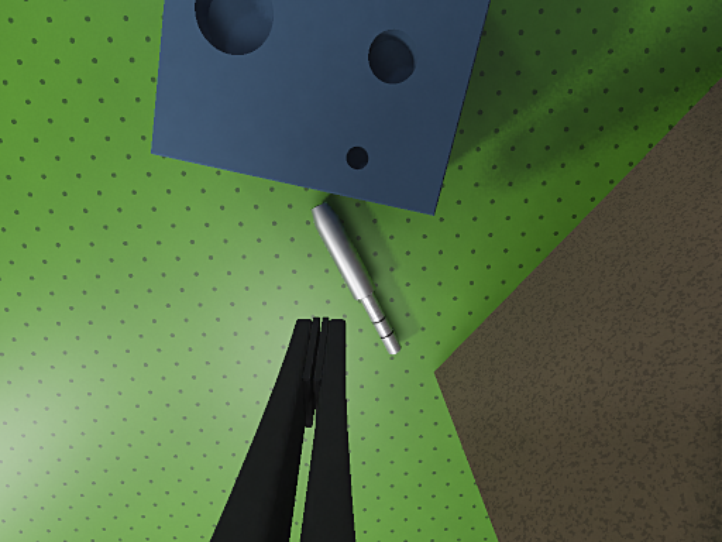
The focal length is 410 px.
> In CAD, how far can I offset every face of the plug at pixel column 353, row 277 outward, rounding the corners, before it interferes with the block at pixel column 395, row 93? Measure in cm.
0.8
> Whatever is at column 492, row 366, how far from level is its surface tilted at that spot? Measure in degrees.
90
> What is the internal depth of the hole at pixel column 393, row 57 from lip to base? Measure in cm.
0.9
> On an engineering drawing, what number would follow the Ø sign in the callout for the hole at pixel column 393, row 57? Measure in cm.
1.2
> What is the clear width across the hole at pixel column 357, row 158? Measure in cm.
0.6
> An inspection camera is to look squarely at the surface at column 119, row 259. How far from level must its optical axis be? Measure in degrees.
90
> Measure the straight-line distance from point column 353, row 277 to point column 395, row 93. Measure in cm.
7.9
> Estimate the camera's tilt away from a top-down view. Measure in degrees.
15
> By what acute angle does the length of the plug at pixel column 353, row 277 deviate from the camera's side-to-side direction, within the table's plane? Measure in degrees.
63
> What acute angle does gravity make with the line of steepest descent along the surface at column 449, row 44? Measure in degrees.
90
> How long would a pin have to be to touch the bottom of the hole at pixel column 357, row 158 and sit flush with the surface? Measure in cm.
0.6
